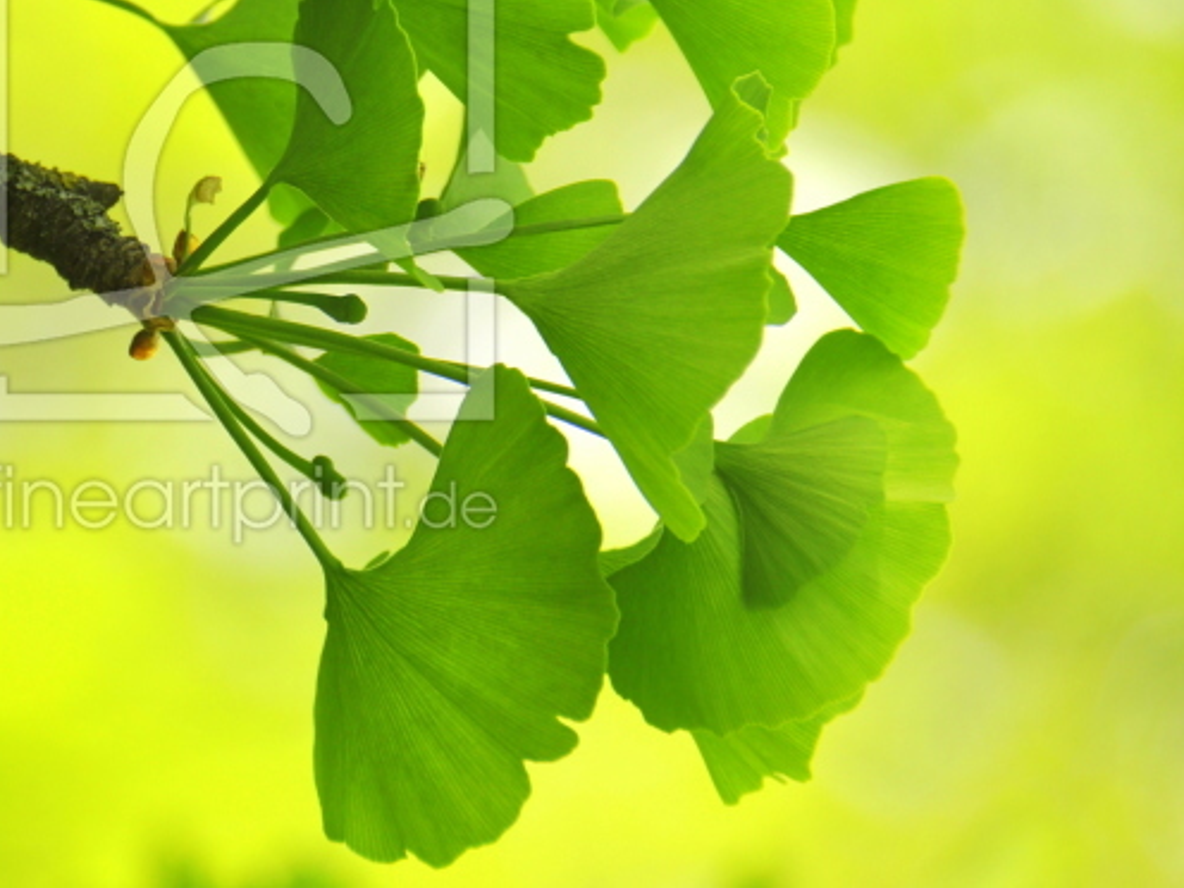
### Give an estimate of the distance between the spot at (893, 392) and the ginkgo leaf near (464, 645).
0.051 meters

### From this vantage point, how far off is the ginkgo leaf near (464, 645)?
0.216 meters

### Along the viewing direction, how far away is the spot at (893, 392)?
0.234 meters

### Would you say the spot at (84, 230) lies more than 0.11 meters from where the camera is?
yes

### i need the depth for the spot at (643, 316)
0.207 meters

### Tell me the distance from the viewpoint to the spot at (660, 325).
0.205 meters

